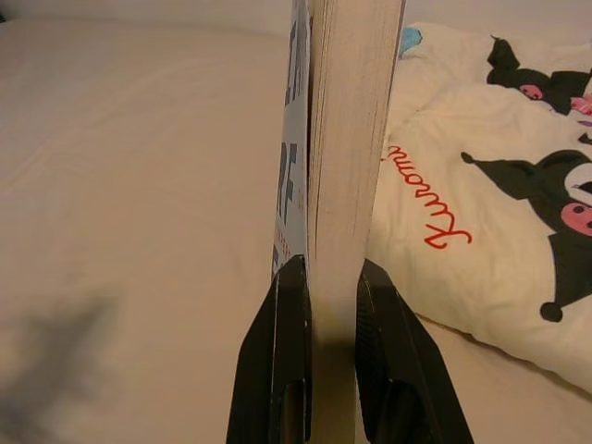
The segment joining the surface at (178, 226) and the surface at (104, 60) has a length of 58.6 centimetres.
The segment joining the surface at (522, 413) and the surface at (85, 110) has a length of 86.2 centimetres.
The segment joining the surface at (571, 244) and the surface at (565, 67) has a length of 46.1 centimetres.
The camera's distance to the surface at (168, 161) comes out to 60.1 centimetres.
Looking through the camera, the surface at (104, 60) is about 86.7 centimetres away.
